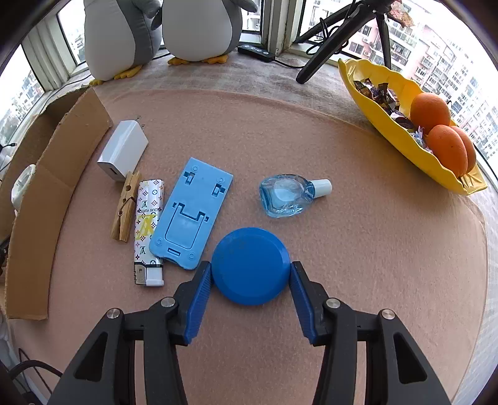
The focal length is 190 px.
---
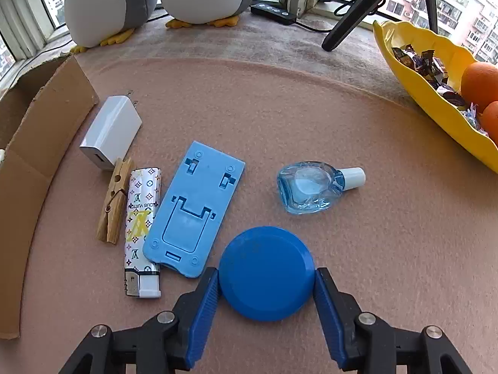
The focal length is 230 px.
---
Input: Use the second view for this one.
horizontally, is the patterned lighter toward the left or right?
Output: left
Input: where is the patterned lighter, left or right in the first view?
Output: left
